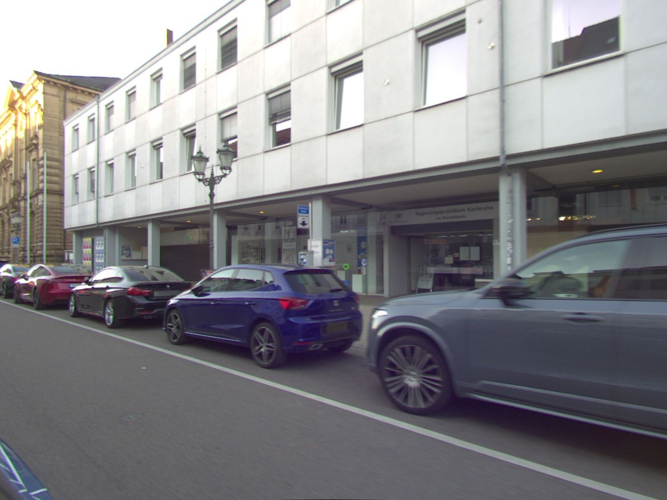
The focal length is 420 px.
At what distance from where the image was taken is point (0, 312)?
12581 mm

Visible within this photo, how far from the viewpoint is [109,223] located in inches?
1008

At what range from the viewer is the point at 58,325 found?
992 cm

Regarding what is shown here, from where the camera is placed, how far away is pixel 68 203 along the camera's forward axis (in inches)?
1212

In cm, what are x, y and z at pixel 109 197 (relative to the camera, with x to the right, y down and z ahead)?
(-1372, -310, 2544)

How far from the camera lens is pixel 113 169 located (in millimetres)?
24870

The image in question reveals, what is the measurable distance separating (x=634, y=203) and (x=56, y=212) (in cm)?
4196

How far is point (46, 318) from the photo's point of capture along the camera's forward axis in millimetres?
11252

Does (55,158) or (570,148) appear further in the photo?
(55,158)

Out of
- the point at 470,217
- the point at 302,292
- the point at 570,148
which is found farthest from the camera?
the point at 470,217

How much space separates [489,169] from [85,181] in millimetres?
27776

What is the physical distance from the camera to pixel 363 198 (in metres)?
14.4

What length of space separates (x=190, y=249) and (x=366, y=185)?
16095 millimetres

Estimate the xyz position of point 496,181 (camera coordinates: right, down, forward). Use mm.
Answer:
(4418, -1816, 11256)

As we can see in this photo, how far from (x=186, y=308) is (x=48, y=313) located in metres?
7.94

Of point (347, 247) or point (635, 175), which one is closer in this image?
point (635, 175)

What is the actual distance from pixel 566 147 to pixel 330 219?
24.2 feet

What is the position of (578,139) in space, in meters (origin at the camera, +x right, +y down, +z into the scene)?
(4.99, -2.18, 8.43)

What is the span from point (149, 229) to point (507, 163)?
80.5 feet

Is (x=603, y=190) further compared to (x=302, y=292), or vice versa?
(x=603, y=190)

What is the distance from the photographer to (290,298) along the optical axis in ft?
18.6

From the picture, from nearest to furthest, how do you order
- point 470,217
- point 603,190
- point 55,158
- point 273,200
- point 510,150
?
point 510,150 < point 603,190 < point 470,217 < point 273,200 < point 55,158

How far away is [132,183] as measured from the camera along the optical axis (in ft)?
79.3
